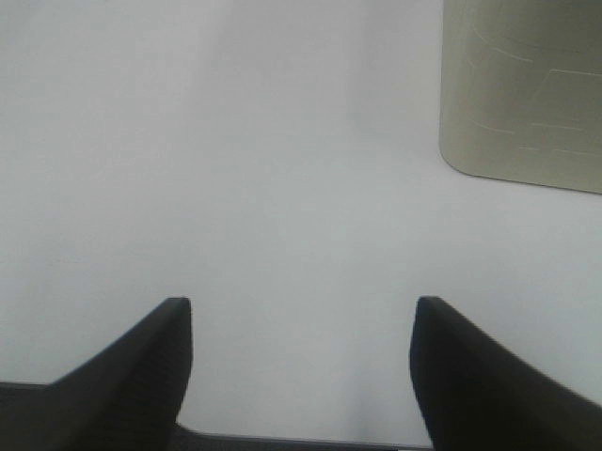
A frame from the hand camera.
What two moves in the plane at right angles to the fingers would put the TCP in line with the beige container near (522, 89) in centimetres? Shift it 15.6 centimeters to the right and 3.3 centimeters up.
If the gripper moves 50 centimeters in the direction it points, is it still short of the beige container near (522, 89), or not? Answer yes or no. No.
